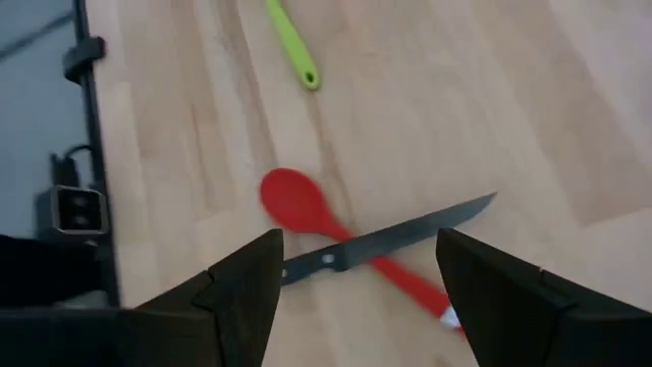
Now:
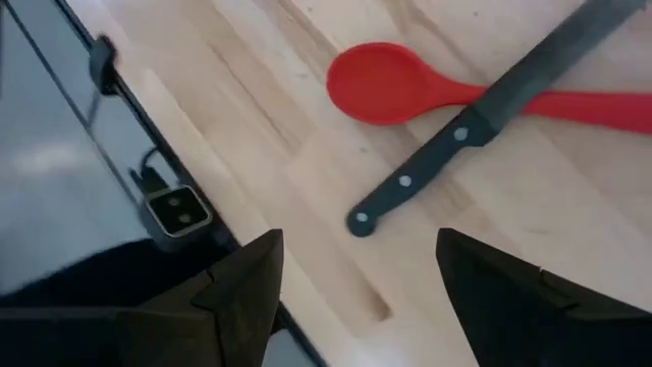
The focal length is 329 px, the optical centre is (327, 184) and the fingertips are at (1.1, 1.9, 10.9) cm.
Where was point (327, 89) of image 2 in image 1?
[258, 186]
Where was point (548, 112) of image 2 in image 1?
[380, 269]
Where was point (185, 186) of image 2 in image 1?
[97, 192]
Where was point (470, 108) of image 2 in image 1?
[339, 245]
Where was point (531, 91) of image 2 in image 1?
[376, 252]
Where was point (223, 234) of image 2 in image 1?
[106, 251]
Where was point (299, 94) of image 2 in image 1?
[237, 176]
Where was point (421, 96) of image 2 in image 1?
[315, 222]
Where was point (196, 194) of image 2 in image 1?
[103, 202]
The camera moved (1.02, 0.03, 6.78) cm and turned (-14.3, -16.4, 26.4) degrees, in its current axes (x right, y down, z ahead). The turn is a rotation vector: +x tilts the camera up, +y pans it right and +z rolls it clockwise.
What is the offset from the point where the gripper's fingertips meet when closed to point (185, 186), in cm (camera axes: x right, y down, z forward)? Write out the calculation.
In image 1: (97, 192)
Lens distortion: small
With the camera's turn undone = (97, 192) rotated by (14.3, 16.4, -26.4) degrees = (221, 184)
Parallax in x = 221 - 185 = 36 px
Pixels from centre = 221 - 327 = -106 px
Depth = (focal length * move right - pixels from centre * move ahead) / parallax = (329 * 1.02 - (-106) * 6.78) / 36 = (335.58 - (-718.68)) / 36 = 1054.26 / 36 = 29.3 cm
Right of the camera = (x - centre x) * depth / focal length = (185 - 327) * 29.3 / 329 = -12.6 cm
Down from the camera = (y - centre y) * depth / focal length = (186 - 184) * 29.3 / 329 = 0.2 cm
Offset = (right, down, depth) - fingertips = (-12.6, 0.2, 29.3) - (1.1, 1.9, 10.9) = (-13.7, -1.7, 18.4) cm
Between the fingers? no
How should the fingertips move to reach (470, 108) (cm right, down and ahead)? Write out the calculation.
In image 1: (339, 245)
Lens distortion: small
With the camera's turn undone = (339, 245) rotated by (14.3, 16.4, -26.4) degrees = (442, 131)
Parallax in x = 442 - 470 = -28 px
Pixels from centre = 442 - 327 = 115 px
Depth = (focal length * move right - pixels from centre * move ahead) / parallax = (329 * 1.02 - 115 * 6.78) / (-28) = (335.58 - 779.7) / (-28) = -444.12 / (-28) = 15.9 cm
Right of the camera = (x - centre x) * depth / focal length = (470 - 327) * 15.9 / 329 = 6.9 cm
Down from the camera = (y - centre y) * depth / focal length = (108 - 184) * 15.9 / 329 = -3.7 cm
Offset = (right, down, depth) - fingertips = (6.9, -3.7, 15.9) - (1.1, 1.9, 10.9) = (5.8, -5.6, 5.0) cm
Between the fingers? no
